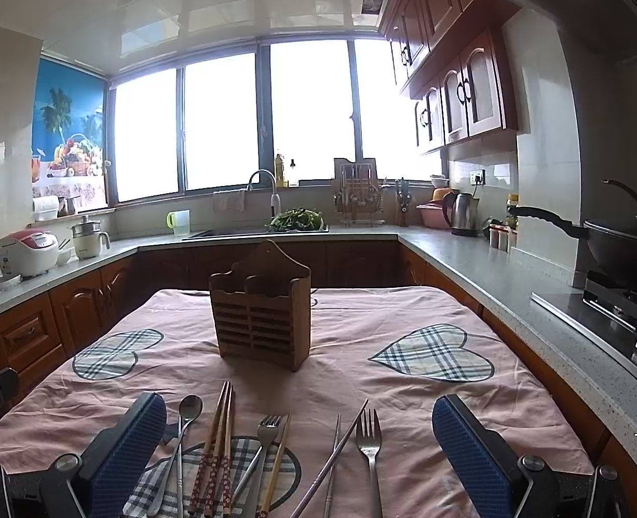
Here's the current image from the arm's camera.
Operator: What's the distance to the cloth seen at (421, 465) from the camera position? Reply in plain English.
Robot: The camera is 0.25 m from the cloth seen at (421, 465).
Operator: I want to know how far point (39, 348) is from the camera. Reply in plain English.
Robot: Approximately 0.84 m.
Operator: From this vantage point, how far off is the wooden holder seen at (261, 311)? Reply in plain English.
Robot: 0.46 m or so.
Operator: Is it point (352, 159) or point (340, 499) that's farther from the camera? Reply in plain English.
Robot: Farther: point (352, 159)
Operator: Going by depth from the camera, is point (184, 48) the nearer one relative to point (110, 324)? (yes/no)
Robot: no
